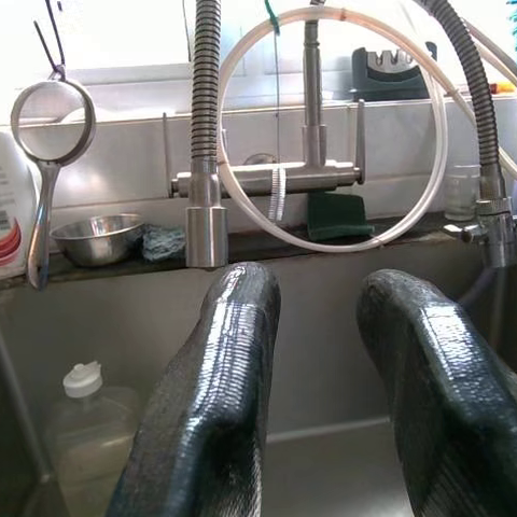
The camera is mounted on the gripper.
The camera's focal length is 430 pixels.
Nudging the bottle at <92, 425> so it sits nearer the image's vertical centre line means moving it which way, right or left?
Right

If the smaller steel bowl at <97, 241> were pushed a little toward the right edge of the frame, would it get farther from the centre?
No

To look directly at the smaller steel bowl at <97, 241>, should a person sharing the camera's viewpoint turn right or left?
Left

